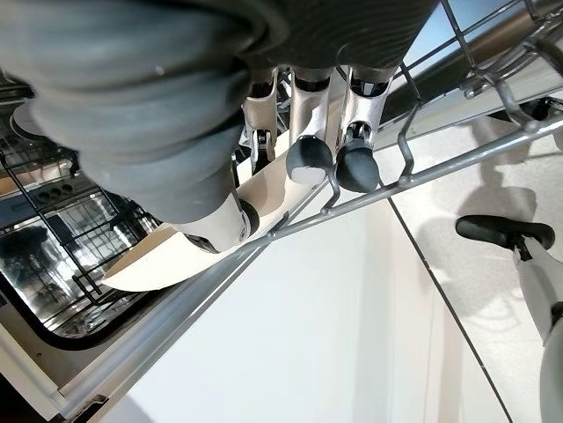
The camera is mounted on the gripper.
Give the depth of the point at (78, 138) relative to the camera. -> 0.053 m.
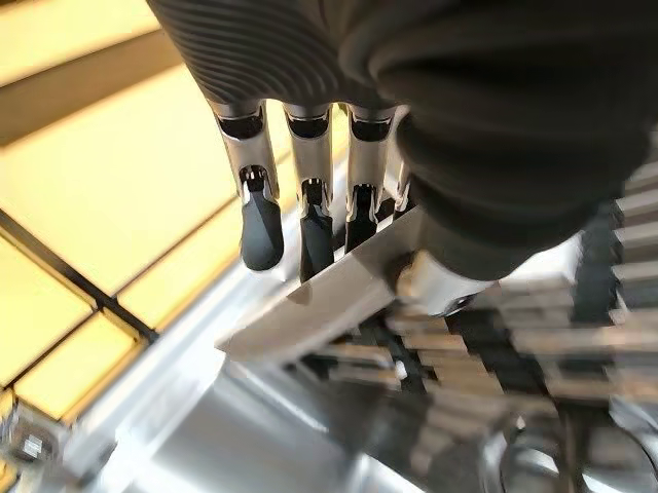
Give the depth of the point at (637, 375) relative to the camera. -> 0.140 m.
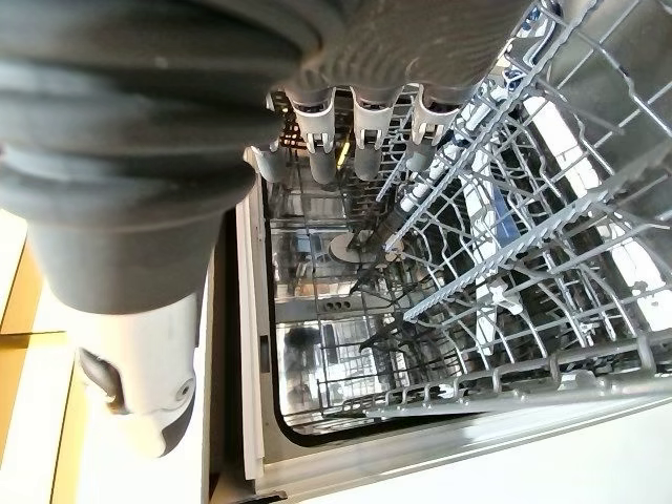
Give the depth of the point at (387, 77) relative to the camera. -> 0.079 m.
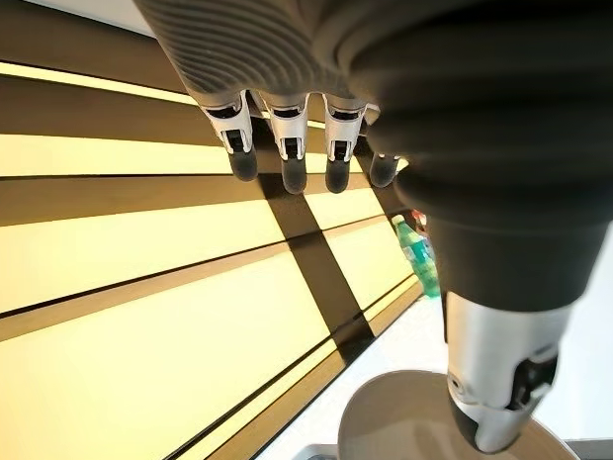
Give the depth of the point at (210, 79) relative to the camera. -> 0.094 m.
